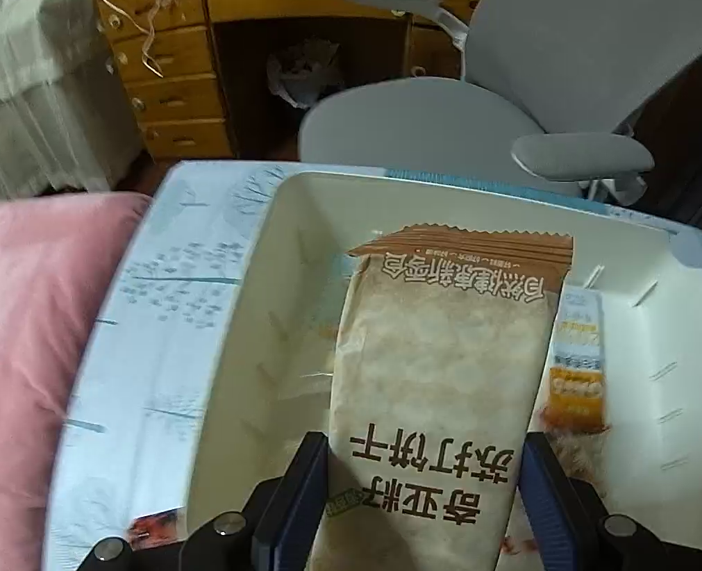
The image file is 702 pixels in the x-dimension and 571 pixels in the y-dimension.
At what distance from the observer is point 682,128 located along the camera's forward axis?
0.644 meters

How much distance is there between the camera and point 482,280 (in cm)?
9.0

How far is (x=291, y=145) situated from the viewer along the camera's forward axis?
4.840ft

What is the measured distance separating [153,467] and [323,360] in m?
0.156

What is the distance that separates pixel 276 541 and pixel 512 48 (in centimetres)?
88.5

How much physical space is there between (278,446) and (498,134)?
72.2 centimetres

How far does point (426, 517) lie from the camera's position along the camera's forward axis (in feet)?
0.284

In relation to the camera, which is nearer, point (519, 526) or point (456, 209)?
point (519, 526)

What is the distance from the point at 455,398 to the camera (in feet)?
0.283

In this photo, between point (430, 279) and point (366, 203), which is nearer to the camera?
point (430, 279)

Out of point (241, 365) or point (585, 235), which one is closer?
point (241, 365)

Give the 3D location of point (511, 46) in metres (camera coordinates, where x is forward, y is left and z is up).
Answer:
(0.714, -0.292, 0.481)

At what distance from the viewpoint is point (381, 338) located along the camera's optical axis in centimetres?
9.1

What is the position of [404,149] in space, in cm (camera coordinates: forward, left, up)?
(74.3, -8.9, 24.6)

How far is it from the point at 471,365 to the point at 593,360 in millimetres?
258

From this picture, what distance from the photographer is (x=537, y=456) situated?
0.085 m

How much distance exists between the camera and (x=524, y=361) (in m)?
0.086

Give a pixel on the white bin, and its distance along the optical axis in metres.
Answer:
(228, 351), 0.222 metres
